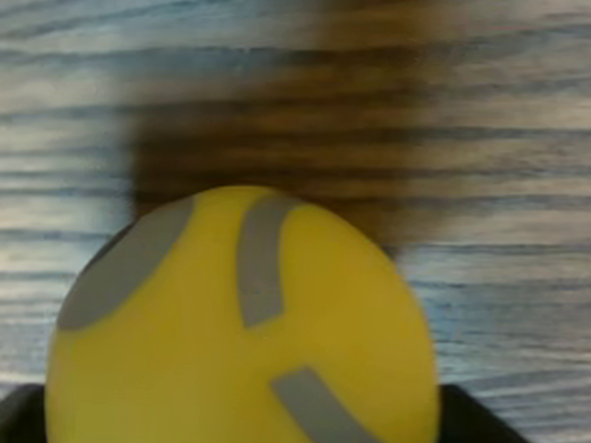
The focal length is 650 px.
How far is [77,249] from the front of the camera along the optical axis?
0.397 ft

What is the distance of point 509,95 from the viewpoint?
0.346ft

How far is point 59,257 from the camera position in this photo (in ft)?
0.400

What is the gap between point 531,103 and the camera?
0.348ft

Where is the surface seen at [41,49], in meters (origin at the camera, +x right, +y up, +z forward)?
(-0.043, 0.029, 0.103)

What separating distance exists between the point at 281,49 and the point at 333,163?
0.070ft

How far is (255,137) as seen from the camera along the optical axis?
0.110 metres

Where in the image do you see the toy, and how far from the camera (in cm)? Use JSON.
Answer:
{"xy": [237, 335], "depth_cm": 7.5}

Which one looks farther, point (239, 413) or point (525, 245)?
point (525, 245)

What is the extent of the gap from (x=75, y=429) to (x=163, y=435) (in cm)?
1.3

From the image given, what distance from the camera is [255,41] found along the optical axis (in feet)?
0.335

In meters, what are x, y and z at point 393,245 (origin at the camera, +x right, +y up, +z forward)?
(0.017, -0.004, 0.118)

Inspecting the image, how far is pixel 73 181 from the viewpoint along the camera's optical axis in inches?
4.50

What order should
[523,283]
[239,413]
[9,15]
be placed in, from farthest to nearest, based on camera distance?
[523,283] > [9,15] > [239,413]

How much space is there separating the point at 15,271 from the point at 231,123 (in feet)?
0.176

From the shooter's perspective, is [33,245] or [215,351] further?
[33,245]

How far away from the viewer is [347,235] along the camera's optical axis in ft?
0.299

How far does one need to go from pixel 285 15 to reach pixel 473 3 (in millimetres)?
28
